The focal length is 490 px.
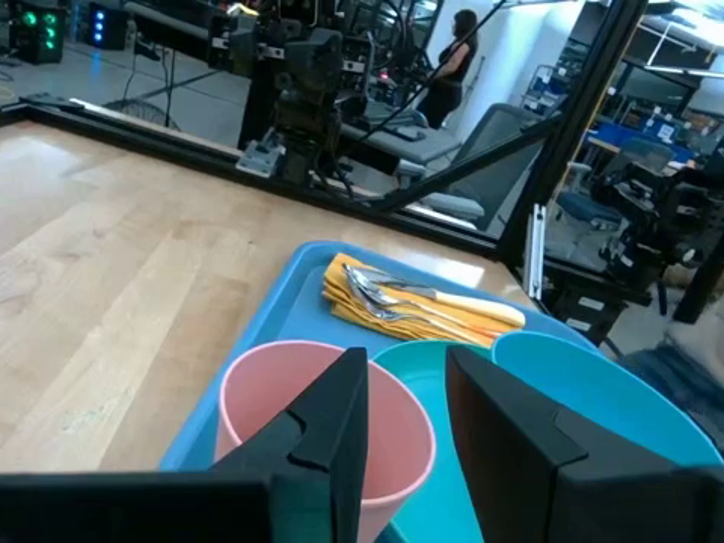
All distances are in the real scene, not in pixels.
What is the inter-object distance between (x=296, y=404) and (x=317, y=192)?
67.3 cm

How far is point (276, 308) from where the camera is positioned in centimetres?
42.3

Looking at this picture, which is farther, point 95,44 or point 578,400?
point 95,44

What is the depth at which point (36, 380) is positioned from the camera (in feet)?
0.929

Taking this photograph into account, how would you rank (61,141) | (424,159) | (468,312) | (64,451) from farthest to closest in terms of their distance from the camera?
(424,159) > (61,141) > (468,312) > (64,451)

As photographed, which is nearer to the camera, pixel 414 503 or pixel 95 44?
pixel 414 503

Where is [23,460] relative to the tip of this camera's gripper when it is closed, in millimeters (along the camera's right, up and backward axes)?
(-178, -74, -128)

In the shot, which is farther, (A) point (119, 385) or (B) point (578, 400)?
(B) point (578, 400)

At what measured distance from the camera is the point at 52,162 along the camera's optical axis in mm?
562

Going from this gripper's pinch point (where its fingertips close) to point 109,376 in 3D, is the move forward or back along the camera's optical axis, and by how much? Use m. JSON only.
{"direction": "forward", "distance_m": 0.196}

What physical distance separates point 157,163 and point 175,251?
0.258 metres

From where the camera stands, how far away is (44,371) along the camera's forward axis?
11.45 inches

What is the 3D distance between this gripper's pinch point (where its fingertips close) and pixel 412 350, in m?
0.285

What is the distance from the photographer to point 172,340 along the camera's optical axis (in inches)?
14.04

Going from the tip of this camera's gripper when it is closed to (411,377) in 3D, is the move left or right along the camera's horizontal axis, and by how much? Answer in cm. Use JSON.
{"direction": "right", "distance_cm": 3.0}

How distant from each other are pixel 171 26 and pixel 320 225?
2.464 ft

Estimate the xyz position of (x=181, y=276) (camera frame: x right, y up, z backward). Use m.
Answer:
(-0.163, -0.005, -0.439)

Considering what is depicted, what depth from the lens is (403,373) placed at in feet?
1.251

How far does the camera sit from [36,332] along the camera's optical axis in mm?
318

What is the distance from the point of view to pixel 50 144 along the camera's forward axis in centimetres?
60.6

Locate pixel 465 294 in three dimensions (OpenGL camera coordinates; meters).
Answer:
(0.117, -0.027, -0.558)

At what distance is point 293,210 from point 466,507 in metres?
0.475

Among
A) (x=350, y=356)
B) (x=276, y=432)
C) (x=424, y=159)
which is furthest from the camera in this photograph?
(x=424, y=159)

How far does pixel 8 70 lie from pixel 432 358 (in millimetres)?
4723

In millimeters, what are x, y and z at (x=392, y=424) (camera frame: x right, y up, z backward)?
(12, -61, -195)

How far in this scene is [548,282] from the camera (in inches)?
32.81

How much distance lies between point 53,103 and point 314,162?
38.0cm
